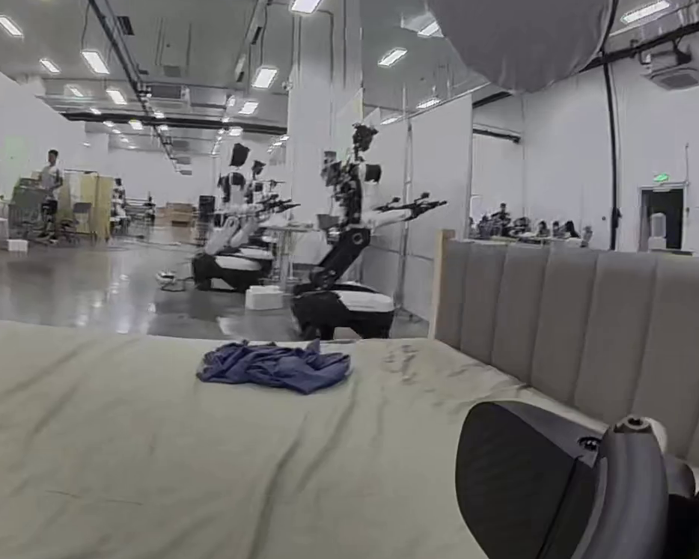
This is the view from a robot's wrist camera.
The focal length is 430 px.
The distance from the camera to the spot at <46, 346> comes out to 88.7 centimetres.
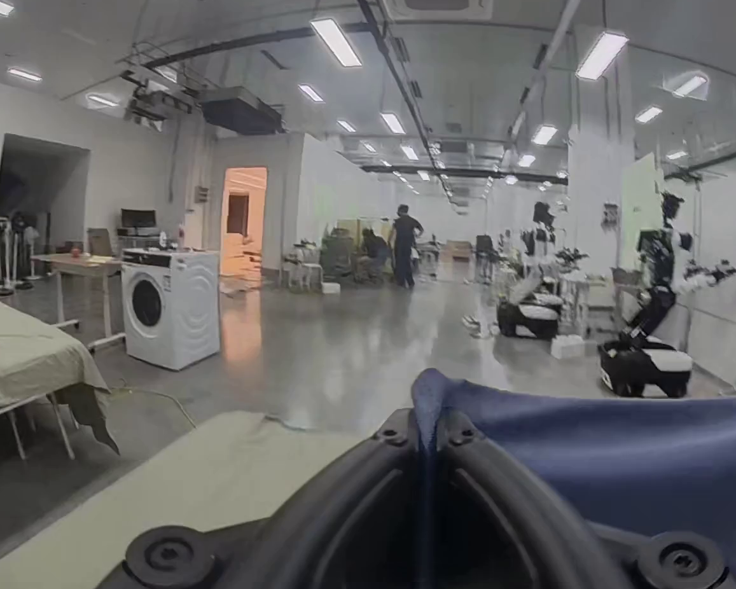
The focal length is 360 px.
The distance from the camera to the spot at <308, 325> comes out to 420.1 centimetres.
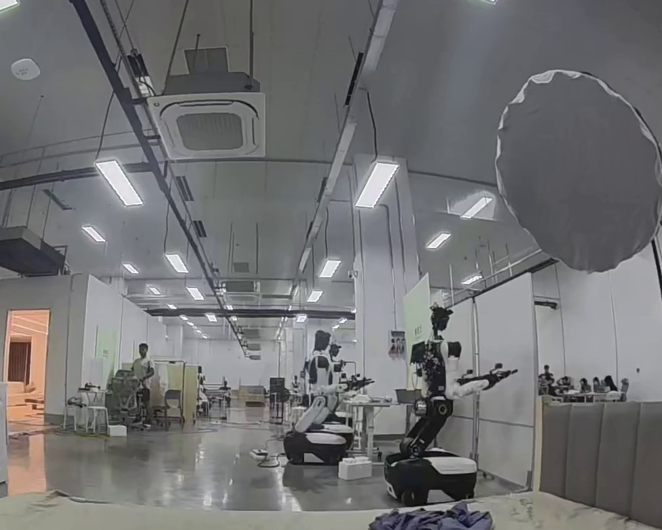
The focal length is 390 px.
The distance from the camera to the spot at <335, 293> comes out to 904.8 centimetres.
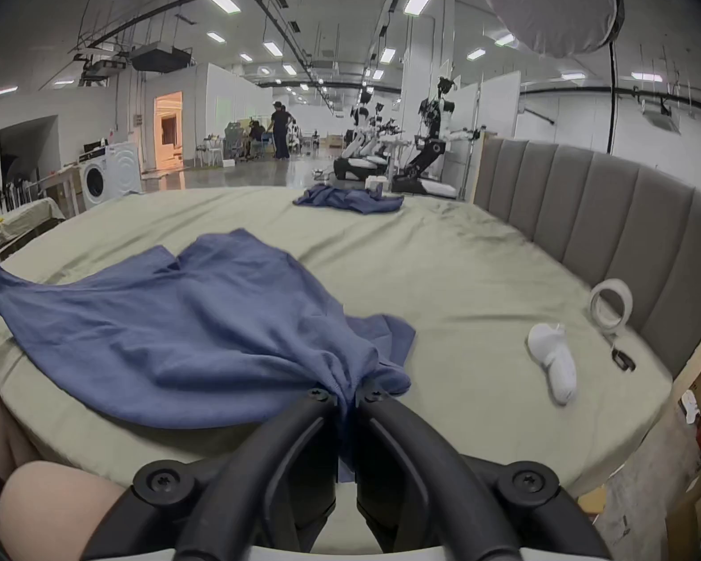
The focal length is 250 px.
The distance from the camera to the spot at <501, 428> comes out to 19.8 centimetres.
